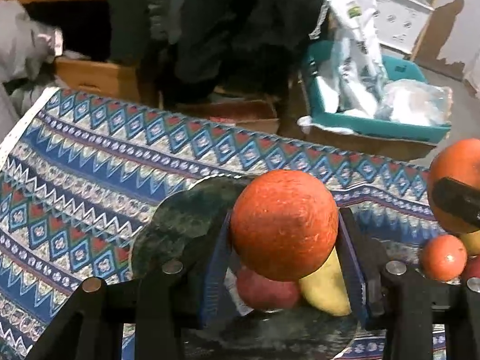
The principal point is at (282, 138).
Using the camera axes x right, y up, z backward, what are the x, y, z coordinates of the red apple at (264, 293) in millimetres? [-16, -140, -231]
